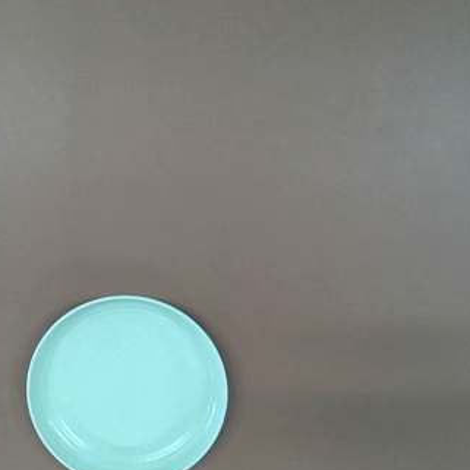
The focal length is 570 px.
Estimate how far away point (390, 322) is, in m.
0.557
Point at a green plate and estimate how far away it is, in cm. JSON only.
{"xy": [126, 391], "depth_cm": 57.7}
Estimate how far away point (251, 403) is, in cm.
57.7
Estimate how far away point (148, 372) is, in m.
0.572
